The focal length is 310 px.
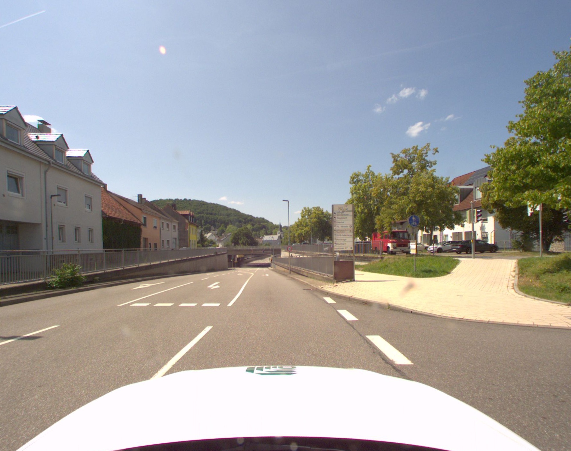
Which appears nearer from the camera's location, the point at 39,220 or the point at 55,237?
the point at 39,220

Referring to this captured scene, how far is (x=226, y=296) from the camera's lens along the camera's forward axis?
38.3ft

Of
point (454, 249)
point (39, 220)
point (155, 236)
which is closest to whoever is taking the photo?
point (39, 220)

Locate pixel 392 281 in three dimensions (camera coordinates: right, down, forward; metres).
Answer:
(4.58, 2.44, 13.56)

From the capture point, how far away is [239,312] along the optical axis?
8.16 m

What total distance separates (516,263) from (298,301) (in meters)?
12.5

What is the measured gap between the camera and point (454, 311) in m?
7.76

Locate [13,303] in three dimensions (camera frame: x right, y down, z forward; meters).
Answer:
(-8.73, 2.46, 9.22)

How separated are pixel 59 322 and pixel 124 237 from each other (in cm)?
3034

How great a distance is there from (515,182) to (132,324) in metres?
13.1

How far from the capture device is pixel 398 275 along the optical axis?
16.6m

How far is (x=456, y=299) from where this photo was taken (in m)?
9.07

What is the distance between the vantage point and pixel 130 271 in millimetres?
20371

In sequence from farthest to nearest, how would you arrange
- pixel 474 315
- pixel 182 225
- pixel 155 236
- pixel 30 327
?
pixel 182 225, pixel 155 236, pixel 474 315, pixel 30 327

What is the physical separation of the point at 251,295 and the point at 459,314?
23.6ft

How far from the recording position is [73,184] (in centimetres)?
2457

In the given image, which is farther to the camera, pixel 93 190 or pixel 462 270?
pixel 93 190

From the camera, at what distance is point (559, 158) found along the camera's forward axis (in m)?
10.4

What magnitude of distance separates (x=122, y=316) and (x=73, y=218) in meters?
21.6

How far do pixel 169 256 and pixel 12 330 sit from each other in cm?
2506

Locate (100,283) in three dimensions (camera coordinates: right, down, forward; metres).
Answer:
(-10.30, 3.17, 16.34)

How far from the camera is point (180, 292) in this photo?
12.9 metres

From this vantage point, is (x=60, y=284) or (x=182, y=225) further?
(x=182, y=225)
